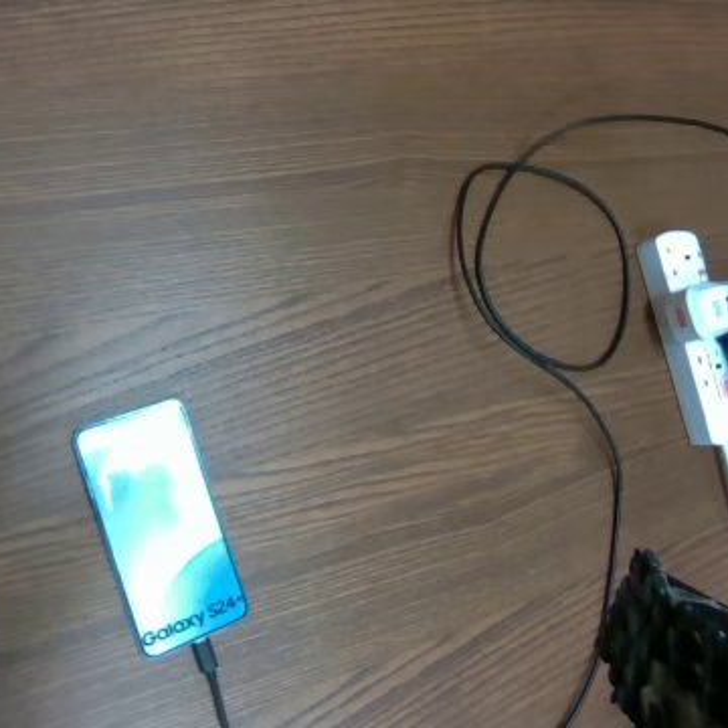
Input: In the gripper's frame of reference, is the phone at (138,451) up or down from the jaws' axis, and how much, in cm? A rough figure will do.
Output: down: 17
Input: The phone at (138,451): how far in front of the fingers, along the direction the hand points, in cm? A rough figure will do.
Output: 30
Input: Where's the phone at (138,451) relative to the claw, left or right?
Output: left
